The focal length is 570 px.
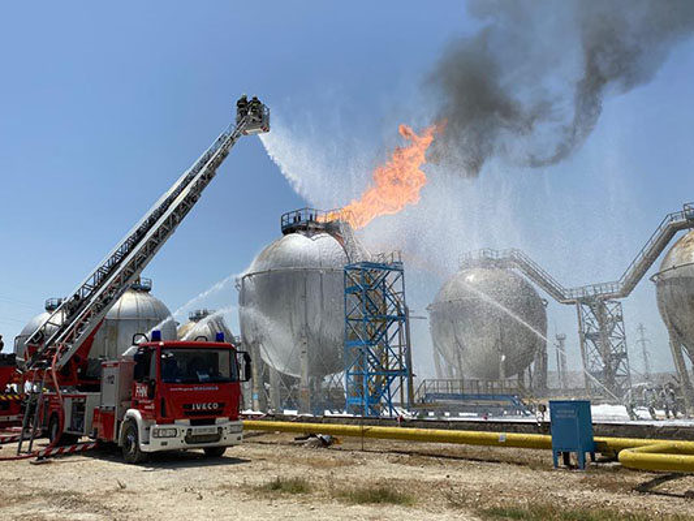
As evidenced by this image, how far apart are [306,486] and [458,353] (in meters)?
33.9

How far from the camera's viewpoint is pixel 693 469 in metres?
9.09

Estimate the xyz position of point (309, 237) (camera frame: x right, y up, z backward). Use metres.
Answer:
(-2.42, 1.45, -36.04)

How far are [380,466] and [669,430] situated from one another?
7.00m

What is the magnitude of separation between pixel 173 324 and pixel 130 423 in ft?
120

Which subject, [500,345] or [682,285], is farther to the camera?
[500,345]

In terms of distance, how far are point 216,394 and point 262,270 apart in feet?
70.0

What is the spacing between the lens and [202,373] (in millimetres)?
13757

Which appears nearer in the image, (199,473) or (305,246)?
(199,473)

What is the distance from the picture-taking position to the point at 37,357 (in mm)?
17823

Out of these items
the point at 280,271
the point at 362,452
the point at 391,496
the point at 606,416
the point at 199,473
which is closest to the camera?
the point at 391,496

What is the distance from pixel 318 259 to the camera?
3421 cm

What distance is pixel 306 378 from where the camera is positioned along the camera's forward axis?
3198cm

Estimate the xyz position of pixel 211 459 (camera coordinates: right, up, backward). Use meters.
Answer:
(-3.44, -5.03, -14.24)

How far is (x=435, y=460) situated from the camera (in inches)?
538

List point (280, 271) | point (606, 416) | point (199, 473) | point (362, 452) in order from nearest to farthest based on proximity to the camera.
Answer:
point (199, 473), point (362, 452), point (606, 416), point (280, 271)

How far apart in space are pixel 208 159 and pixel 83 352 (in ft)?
30.3

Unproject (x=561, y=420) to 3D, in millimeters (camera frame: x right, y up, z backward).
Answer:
(4416, -3284, -11768)

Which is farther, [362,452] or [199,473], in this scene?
[362,452]

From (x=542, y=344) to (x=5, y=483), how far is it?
38903 mm

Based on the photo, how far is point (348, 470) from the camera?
12.2 metres

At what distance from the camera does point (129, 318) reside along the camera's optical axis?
4707 cm

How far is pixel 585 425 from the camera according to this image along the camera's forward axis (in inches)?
459
